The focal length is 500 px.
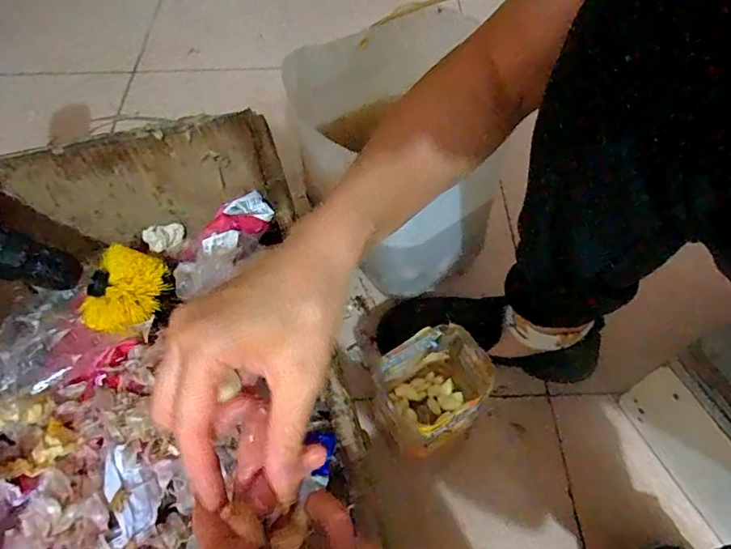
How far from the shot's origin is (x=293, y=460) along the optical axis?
0.757 ft

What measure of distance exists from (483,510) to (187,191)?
0.46 meters

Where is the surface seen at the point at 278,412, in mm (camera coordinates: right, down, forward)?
(-41, 64, 231)

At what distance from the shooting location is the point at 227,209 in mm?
564

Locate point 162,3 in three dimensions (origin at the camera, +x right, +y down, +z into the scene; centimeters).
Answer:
(-33.9, -45.1, 82.6)

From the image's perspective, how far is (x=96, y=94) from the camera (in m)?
0.96

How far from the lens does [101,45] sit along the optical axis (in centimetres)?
85.5

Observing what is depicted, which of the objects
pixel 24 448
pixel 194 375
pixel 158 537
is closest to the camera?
pixel 194 375

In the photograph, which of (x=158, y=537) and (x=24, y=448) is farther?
(x=24, y=448)

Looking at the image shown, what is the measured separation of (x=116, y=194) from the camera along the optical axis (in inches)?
20.79

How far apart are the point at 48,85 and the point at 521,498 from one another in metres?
1.03

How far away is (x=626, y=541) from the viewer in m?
0.48

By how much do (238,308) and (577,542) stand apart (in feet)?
1.44

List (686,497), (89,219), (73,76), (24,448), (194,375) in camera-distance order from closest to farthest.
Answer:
(194,375), (24,448), (686,497), (89,219), (73,76)

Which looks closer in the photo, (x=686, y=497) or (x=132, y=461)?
(x=132, y=461)

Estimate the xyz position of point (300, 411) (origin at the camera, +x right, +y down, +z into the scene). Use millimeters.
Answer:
(-31, 65, 233)

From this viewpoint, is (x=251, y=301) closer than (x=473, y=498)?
Yes

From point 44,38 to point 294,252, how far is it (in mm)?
844

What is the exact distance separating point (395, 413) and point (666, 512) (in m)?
0.28

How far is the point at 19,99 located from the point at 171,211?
0.62m

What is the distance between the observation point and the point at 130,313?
47.3 centimetres

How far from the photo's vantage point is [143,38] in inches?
34.49

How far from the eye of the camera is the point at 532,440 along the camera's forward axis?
534 mm
